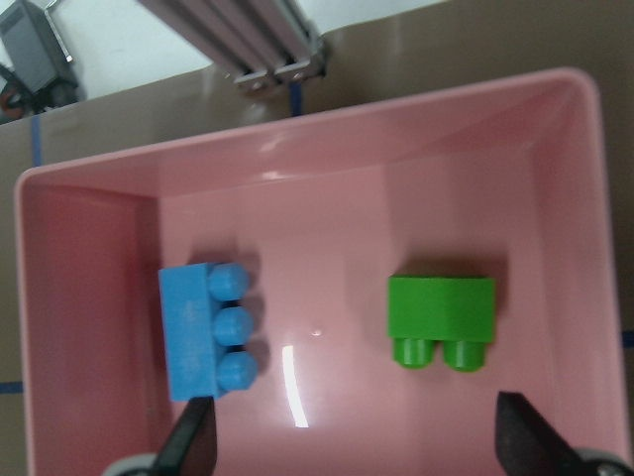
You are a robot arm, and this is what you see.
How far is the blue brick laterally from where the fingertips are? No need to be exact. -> Left: 94 mm
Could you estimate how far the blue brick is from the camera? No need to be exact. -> 321 mm
